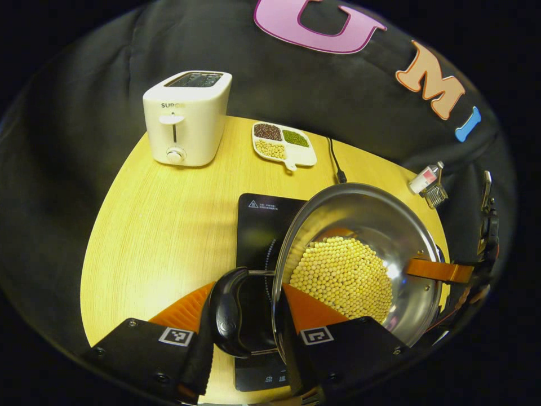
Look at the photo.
<question>Is it more than 11 centimetres from the camera to the white toaster at <185, 119>?
a) No
b) Yes</question>
<answer>b</answer>
<question>Quick sanity check: the light wooden table at <168, 225> more than 30 centimetres out from the camera?
a) No
b) Yes</question>
<answer>a</answer>
<question>How far back from the lens is the black induction cooktop at <258, 225>?
a) 40.1 centimetres
b) 22.6 centimetres</question>
<answer>b</answer>
<question>Compute the depth difference, the white divided dish at <284, 144> minus point <353, 288>.
a) 19.5 centimetres
b) 33.0 centimetres
c) 55.9 centimetres
d) 94.7 centimetres</question>
<answer>a</answer>
<question>Point <125, 123> vs the black side handle at <227, 309>, which is nearer the lens?
a) the black side handle at <227, 309>
b) point <125, 123></question>
<answer>a</answer>
<question>How far does point <128, 309> lie from the point of view of this shot?
a) 12.8 centimetres
b) 19.3 centimetres
c) 8.5 centimetres</question>
<answer>a</answer>
<question>What's the camera depth reading for point <221, 148>?
a) 18.7 centimetres
b) 32.6 centimetres
c) 6.2 centimetres
d) 10.8 centimetres</question>
<answer>b</answer>
